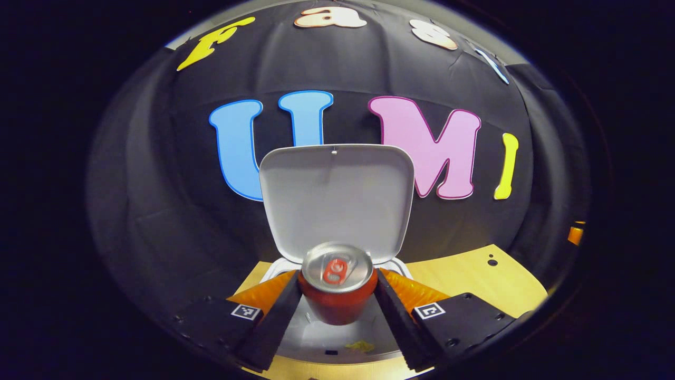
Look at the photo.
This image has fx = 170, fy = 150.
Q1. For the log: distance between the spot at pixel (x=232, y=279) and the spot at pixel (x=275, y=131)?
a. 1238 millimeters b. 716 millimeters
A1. b

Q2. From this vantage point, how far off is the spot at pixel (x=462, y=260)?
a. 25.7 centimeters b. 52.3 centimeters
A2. b

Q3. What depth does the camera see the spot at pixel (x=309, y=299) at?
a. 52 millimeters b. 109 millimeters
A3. b

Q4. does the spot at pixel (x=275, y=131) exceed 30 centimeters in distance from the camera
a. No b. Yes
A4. b

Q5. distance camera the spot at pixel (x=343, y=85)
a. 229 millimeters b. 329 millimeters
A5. b

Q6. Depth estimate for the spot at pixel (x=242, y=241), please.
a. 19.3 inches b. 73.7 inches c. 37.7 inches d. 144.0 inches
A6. a

